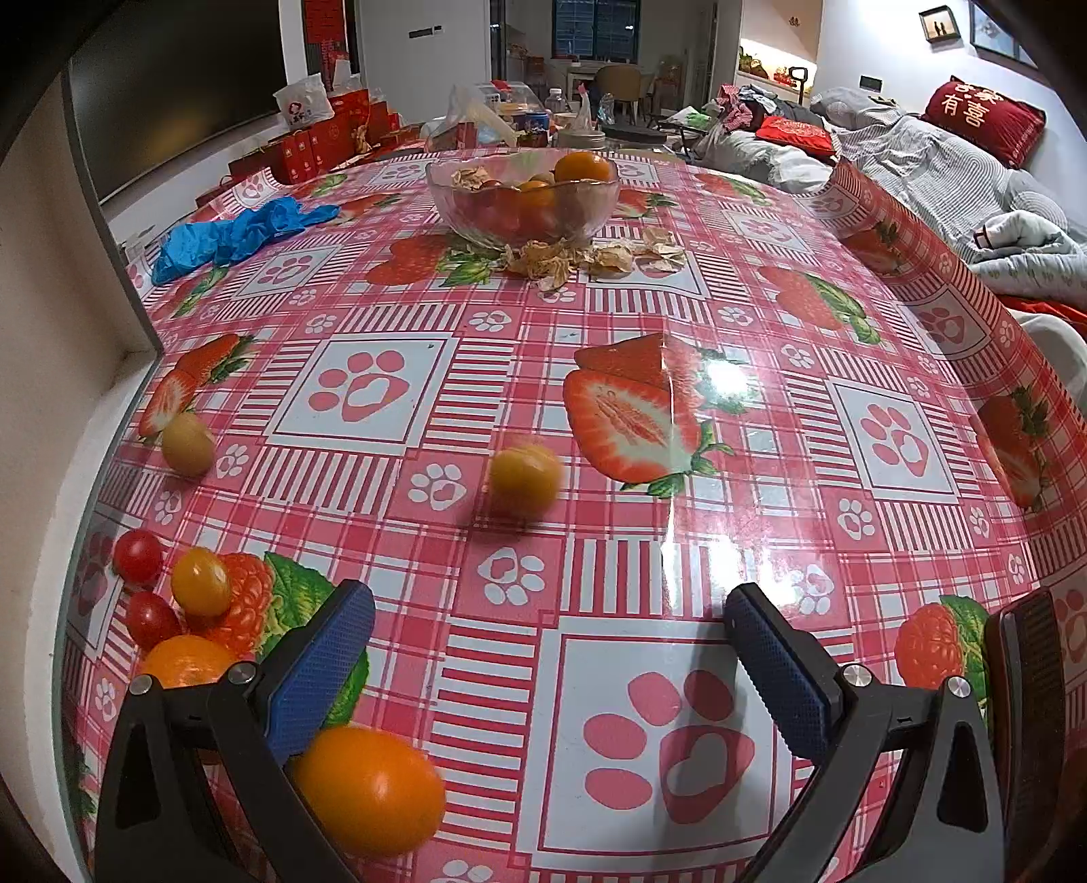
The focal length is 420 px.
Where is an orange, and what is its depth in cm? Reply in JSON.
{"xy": [583, 164], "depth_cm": 22.4}
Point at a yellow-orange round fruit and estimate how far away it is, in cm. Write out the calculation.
Position in the image: (526, 473)
Opposite edges: (490, 481), (562, 481)
Span in the image = 562 − 490 = 72 px
Real span ≈ 2.2 cm
Depth = focal length × real span ÷ span in the image = 420 × 2.2 ÷ 72 = 12.8 cm
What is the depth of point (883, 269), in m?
0.264
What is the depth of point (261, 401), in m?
0.164
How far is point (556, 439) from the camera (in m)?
0.150
